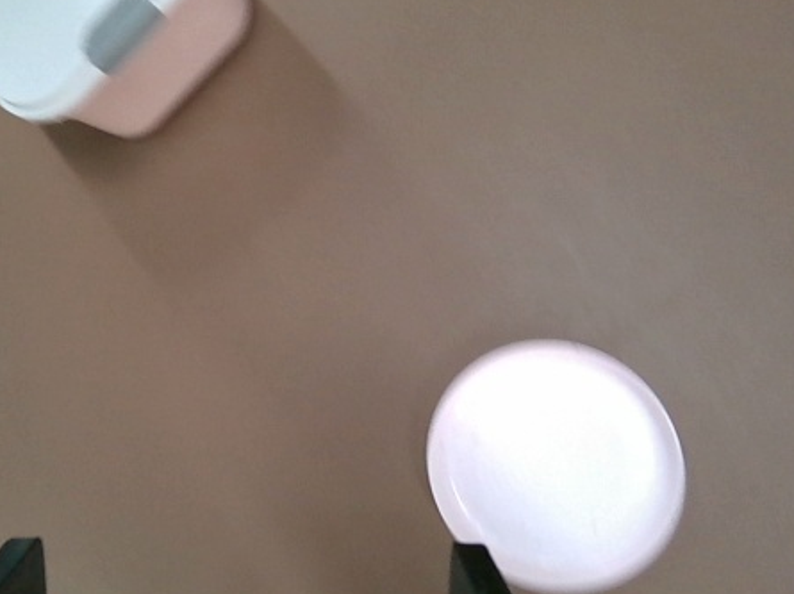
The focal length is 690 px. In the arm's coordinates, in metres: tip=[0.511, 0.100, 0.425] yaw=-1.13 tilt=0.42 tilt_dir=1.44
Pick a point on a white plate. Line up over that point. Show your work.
White plate: pixel (555, 464)
Spot straight below the gripper: (468, 430)
Gap right in the picture ≈ 0.066 m
Gap up in the picture ≈ -0.026 m
Picture right, in the arm's axes = (cos(yaw), sin(yaw)) = (cos(-1.13), sin(-1.13)) = (0.427, -0.904)
Picture up, in the arm's axes = (-sin(yaw), cos(yaw)) = (0.904, 0.427)
Move = gap right × picture right + gap up × picture up = 0.066 × (0.427, -0.904) + (-0.026) × (0.904, 0.427) = (0.005, -0.071) m
Target = tip + move = (0.511, 0.100) + (0.005, -0.071) = (0.516, 0.029) m
Distance to move = √(0.005² + (-0.071)²) = 0.071 m
Lined up to begin with (within 0.02 m)? 0.071 ≥ 0.02, so no
